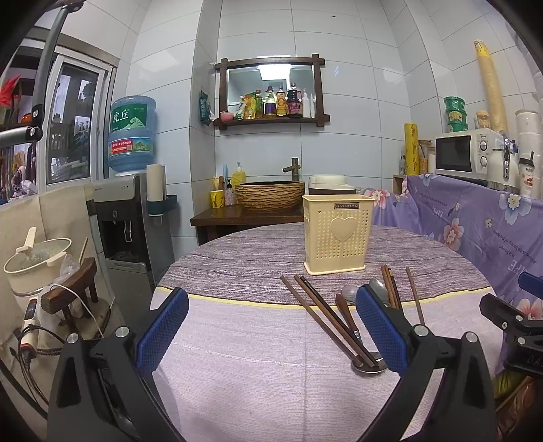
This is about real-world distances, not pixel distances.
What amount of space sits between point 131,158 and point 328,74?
54.44 inches

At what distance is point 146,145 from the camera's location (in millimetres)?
836

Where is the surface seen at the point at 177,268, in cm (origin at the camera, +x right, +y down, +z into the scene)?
(-21.9, 9.3, 44.4)

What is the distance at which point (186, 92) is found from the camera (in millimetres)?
889

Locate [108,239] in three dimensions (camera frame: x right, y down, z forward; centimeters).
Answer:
(-86.0, 6.1, 84.6)

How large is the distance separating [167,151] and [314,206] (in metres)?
0.963

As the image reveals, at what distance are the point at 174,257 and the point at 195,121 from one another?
800 mm

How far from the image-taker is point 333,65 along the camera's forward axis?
1.136 metres

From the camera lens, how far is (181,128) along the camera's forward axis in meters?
0.946

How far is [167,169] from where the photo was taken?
1.008 metres

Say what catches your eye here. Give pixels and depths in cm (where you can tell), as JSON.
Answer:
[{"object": "pot", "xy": [37, 258]}, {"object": "wooden-handled spoon", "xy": [345, 314], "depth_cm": 28.0}, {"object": "water dispenser", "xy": [125, 217]}, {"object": "cream perforated utensil holder", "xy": [337, 234], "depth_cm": 39.7}]

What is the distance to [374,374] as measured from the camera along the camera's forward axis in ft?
0.565

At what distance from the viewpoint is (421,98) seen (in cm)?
98.5

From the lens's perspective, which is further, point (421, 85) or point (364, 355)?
point (421, 85)

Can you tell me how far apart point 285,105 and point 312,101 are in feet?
0.654

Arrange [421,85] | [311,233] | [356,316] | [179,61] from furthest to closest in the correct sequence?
1. [421,85]
2. [179,61]
3. [311,233]
4. [356,316]

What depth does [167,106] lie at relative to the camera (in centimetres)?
91.0

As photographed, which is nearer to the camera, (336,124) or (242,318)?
(242,318)
